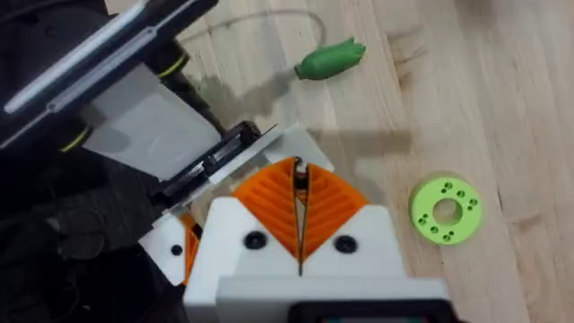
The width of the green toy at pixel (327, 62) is 0.036 m.
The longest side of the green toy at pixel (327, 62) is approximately 0.092 m.
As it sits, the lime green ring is 0.020 m tall.
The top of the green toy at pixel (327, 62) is 0.034 m above the work surface.
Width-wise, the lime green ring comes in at 0.088 m.
